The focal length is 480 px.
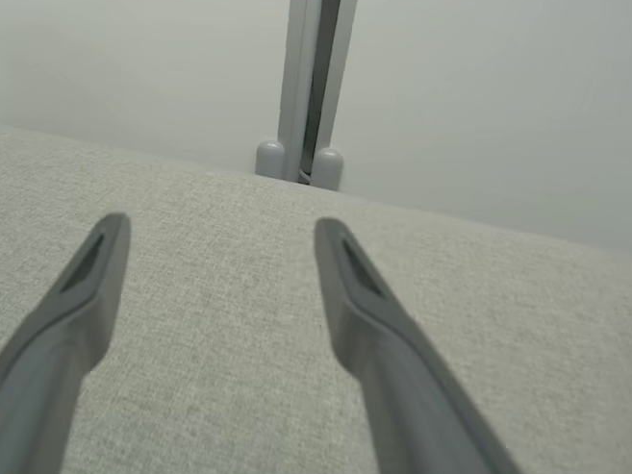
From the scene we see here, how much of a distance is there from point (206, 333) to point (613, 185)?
55.7 cm

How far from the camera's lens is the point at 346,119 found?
60.3cm

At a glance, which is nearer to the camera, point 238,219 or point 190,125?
point 238,219

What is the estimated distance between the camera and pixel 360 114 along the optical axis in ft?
1.958

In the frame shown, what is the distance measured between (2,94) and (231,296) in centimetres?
65.3

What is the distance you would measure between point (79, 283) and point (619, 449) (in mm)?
222

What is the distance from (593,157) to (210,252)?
0.498 meters

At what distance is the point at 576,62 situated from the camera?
0.520m

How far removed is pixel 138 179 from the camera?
320mm

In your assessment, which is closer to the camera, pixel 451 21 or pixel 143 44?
pixel 451 21

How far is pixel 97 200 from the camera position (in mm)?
286

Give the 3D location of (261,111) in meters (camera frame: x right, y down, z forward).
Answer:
(-0.072, -0.166, 0.603)

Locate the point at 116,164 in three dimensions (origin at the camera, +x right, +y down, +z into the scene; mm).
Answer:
(-152, -55, 337)

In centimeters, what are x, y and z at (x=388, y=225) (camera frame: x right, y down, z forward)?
(4.5, -0.8, 32.1)

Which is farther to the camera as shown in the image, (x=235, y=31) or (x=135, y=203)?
(x=235, y=31)

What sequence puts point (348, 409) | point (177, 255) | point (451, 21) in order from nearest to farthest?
point (348, 409)
point (177, 255)
point (451, 21)

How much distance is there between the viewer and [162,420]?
0.180m

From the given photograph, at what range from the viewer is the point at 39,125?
669 mm

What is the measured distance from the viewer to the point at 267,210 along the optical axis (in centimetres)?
31.4

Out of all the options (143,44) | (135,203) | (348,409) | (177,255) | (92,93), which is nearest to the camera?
(348,409)

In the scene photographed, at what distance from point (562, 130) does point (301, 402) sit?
0.500 meters

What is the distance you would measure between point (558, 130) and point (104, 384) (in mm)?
553

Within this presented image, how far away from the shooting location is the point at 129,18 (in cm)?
54.5
